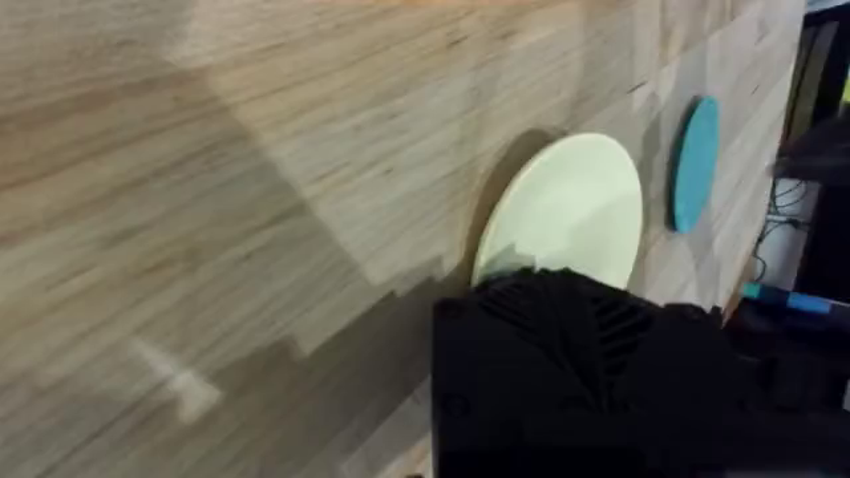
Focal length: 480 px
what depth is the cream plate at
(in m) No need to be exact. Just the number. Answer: 0.18
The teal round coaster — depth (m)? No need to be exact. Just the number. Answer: 0.41
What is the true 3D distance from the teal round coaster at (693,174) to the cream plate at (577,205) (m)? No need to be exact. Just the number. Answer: 0.28
